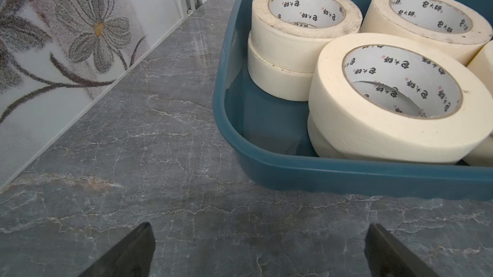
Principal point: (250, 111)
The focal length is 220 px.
Could you work out the 3D offset from the gripper's fingertips to the label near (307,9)? Three numbers please, in mm, along the camera axes: x right, y up, z backward.
(60, 166, -168)
From the spot where the gripper fingertips meet, where is the roll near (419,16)? I want three numbers in mm, along the camera axes x right, y up, z backward.
(188, 154, -156)
